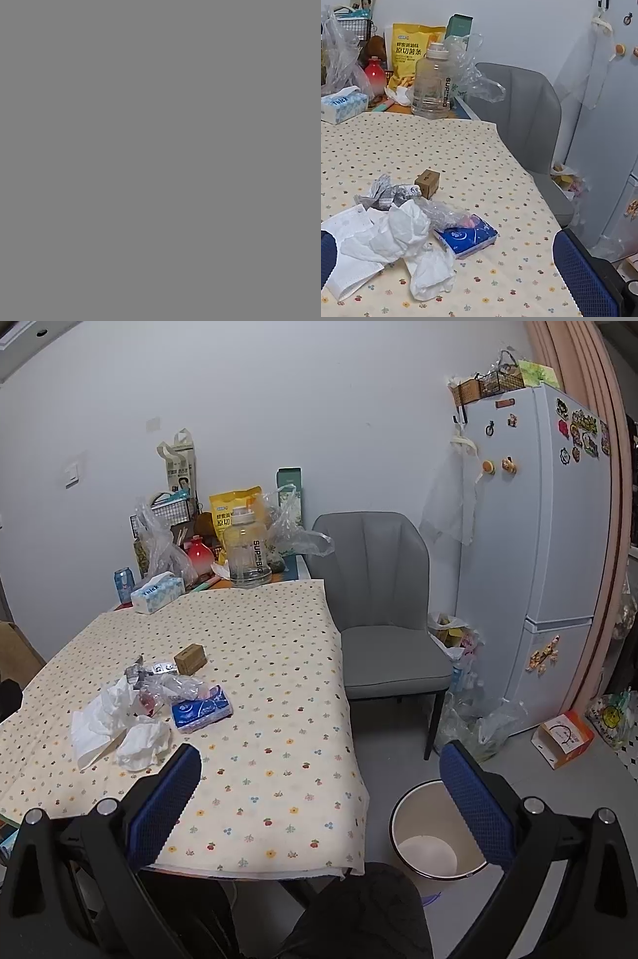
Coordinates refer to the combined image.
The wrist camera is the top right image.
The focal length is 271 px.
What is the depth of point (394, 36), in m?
0.943
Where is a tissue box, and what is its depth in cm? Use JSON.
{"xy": [340, 103], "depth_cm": 67.8}
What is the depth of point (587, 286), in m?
0.076
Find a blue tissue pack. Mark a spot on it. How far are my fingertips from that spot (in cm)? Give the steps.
Where the fingertips would meet: pixel (442, 227), depth ≈ 13.1 cm
Blue tissue pack: pixel (466, 235), depth ≈ 34.5 cm
Forward = object depth - fingertip depth = 34.5 - 13.1 = 21.4 cm
Right of the fingertips ≈ 3.1 cm
Down from the fingertips ≈ 6.9 cm
Distance = √(forward² + right² + down²) = √(21.4² + 3.1² + 6.9²) = 22.7 cm
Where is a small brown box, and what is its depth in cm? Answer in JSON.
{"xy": [427, 182], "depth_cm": 43.4}
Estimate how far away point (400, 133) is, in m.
0.683
